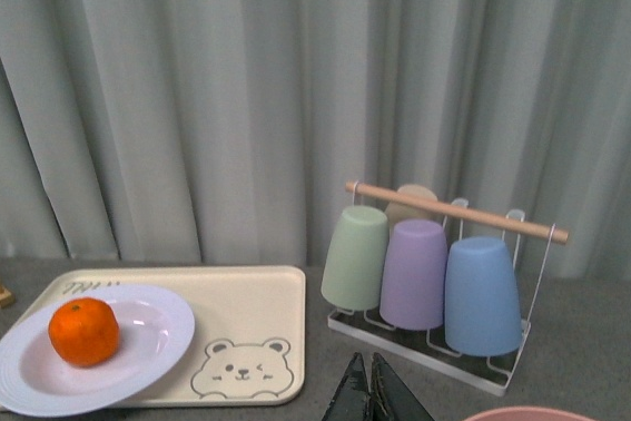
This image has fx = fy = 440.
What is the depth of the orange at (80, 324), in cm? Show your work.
Real size ≈ 7.8 cm
Endpoints: (71, 300), (96, 363)
Size in pixels = √((96 − 71)² + (363 − 300)²) = 68 px
Distance = focal length × real size / size in pixels = 440 × 7.8 / 68 = 50.5 cm
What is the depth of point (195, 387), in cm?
49.1
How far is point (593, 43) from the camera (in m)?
0.568
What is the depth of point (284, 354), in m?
0.537
